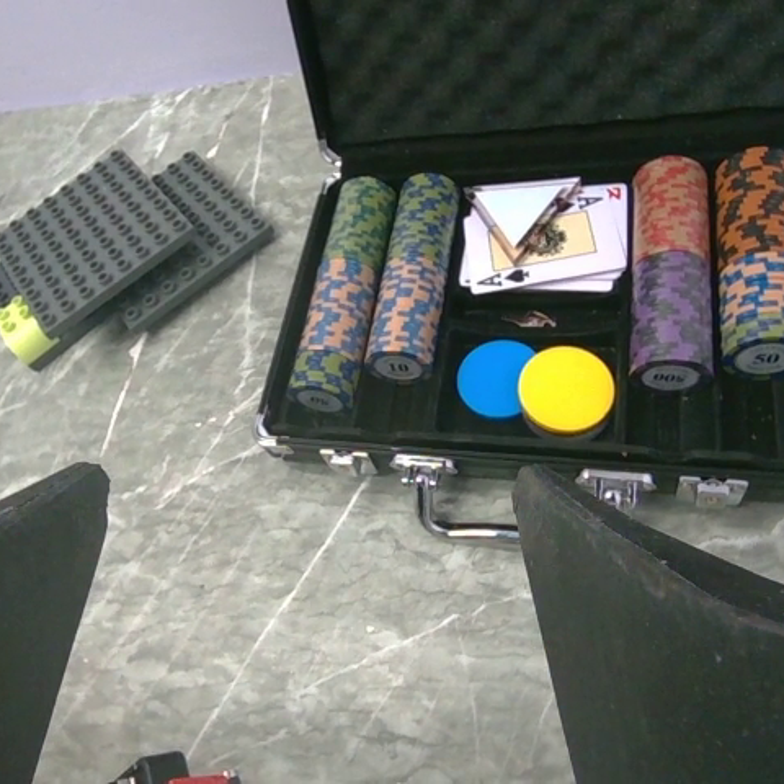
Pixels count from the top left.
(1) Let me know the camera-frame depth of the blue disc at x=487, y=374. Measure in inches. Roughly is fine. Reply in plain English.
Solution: Somewhere near 16 inches.
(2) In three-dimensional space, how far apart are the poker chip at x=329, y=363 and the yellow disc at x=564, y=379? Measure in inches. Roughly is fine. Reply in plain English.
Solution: They're about 5 inches apart.
